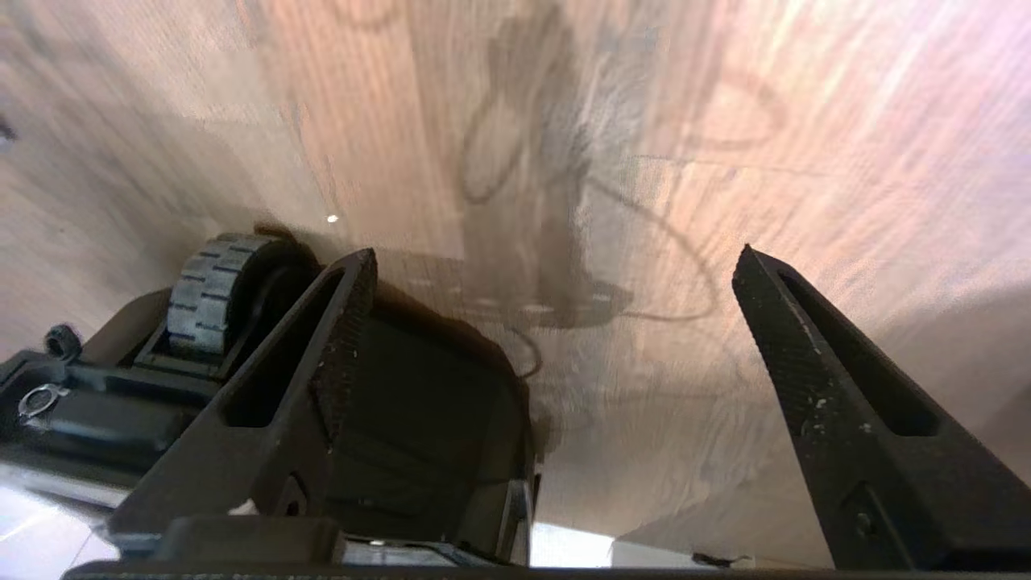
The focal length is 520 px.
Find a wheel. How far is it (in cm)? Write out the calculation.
Location: (227, 271)
Edges: (170, 346), (271, 237)
Size in the image = √((271 − 170)² + (346 − 237)²) = 149 px
Real size ≈ 11.7 cm
Distance from the camera = focal length × real size ÷ size in the image = 520 × 11.7 ÷ 149 = 40.8 cm
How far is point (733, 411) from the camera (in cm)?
57.7
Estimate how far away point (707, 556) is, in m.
1.052
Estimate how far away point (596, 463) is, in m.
0.776
